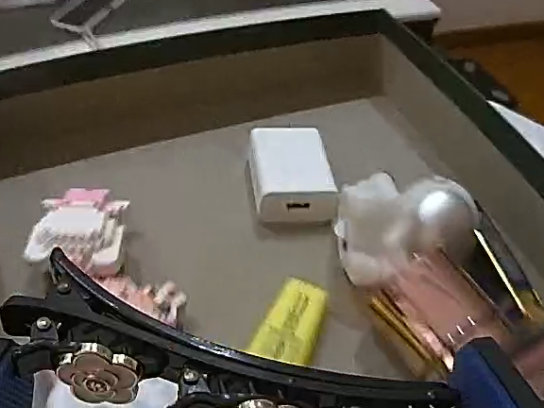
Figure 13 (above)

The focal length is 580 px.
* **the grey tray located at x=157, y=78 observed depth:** 0.329 meters
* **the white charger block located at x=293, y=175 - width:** 0.044 meters
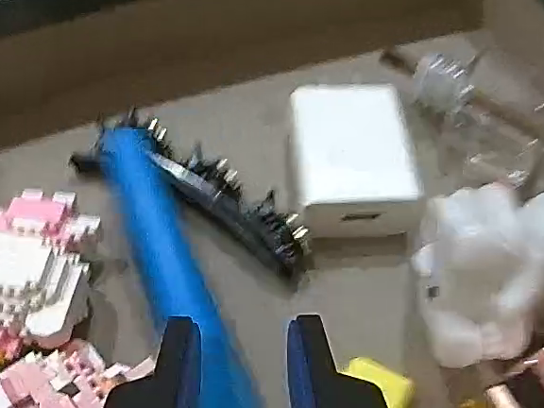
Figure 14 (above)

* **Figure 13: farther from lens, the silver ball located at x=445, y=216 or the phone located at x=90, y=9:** the phone
